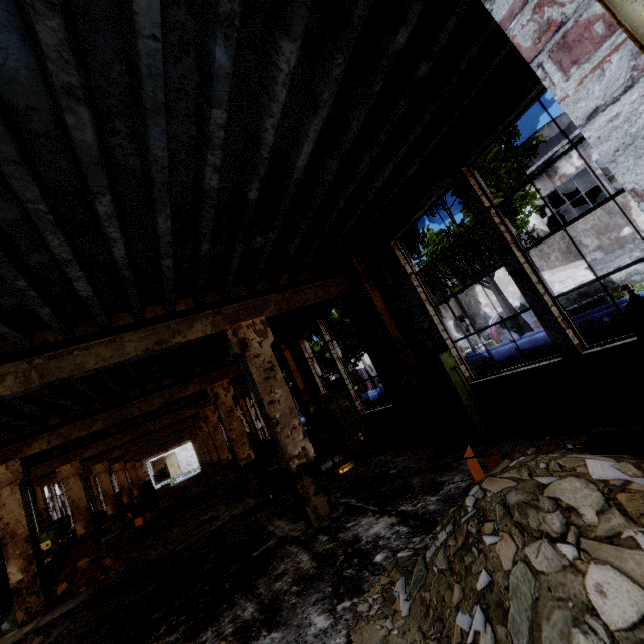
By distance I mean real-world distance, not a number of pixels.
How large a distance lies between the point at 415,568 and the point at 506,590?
3.52 feet

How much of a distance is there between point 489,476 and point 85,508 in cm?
1685

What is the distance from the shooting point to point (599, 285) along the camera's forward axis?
21.5m

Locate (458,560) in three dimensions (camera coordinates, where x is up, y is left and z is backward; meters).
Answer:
(-1.92, -1.10, -2.59)

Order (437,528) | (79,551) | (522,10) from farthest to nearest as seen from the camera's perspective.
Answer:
(79,551) > (437,528) > (522,10)

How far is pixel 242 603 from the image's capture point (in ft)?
13.8

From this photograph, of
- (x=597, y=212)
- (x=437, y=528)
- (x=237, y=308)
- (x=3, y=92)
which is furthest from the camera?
(x=597, y=212)

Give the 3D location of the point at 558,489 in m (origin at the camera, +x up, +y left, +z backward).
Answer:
(-1.24, -1.76, -2.39)

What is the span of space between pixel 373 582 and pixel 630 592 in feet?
7.67

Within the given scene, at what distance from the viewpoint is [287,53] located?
2582 millimetres

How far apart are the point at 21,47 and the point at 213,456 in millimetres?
22644

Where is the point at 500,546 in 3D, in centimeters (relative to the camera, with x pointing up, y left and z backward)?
(-165, -131, -237)

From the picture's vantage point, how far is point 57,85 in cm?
213

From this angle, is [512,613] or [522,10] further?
[512,613]

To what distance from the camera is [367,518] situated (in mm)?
4945

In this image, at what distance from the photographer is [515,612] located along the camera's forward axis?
2049mm

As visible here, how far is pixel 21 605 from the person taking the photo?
796 cm

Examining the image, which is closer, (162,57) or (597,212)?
(162,57)

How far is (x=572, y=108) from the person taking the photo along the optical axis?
1201mm

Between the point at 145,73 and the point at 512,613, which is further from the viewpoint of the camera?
the point at 145,73

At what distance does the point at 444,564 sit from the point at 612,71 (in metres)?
3.28

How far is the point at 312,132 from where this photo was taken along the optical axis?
3.45m

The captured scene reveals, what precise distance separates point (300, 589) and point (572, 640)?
3053 millimetres
